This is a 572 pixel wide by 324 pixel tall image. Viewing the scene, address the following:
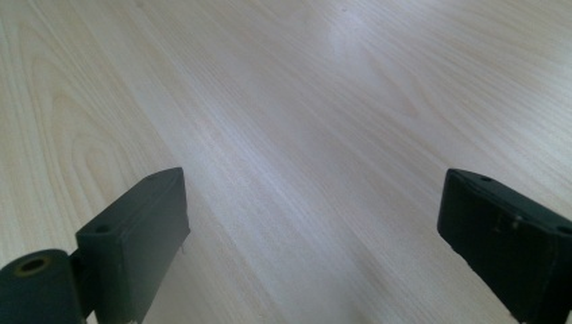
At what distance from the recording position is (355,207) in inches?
5.75

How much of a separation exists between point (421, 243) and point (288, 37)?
161 millimetres

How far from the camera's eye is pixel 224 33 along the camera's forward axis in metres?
0.210

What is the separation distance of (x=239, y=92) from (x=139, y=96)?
6.0 centimetres

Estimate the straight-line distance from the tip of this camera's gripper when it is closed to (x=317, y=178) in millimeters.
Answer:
42

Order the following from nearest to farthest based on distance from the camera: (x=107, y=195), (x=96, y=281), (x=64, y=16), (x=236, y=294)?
1. (x=96, y=281)
2. (x=236, y=294)
3. (x=107, y=195)
4. (x=64, y=16)

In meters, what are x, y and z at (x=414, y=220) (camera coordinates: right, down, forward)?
(0.064, 0.029, 0.144)

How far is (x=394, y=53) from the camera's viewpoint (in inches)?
8.16

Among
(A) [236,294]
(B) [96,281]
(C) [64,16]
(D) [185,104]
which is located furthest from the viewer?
(C) [64,16]

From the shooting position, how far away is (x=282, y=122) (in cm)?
17.1

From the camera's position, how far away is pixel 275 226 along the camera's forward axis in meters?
0.139

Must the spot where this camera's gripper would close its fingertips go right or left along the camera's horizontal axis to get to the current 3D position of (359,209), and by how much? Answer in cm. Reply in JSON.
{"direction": "right", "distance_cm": 2.8}

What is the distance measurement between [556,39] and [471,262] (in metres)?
0.239

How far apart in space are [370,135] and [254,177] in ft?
0.234

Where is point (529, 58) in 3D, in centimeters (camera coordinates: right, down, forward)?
(17.7, -7.5, 21.1)

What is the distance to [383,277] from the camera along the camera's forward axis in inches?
5.09

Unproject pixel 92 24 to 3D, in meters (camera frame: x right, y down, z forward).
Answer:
(-0.138, -0.098, 0.208)

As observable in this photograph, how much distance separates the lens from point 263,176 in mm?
152

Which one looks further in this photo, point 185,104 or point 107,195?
point 185,104

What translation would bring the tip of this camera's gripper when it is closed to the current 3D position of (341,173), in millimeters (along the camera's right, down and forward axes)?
(21, 0, 43)

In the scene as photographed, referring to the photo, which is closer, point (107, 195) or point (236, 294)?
point (236, 294)

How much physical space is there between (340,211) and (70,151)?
5.71 inches

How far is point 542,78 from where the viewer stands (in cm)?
20.0

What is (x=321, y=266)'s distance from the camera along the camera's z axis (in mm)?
131

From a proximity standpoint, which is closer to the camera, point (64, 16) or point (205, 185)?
point (205, 185)

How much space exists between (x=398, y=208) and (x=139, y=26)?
8.33 inches

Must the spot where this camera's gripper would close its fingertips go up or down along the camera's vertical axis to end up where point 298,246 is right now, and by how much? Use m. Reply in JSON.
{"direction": "down", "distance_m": 0.032}
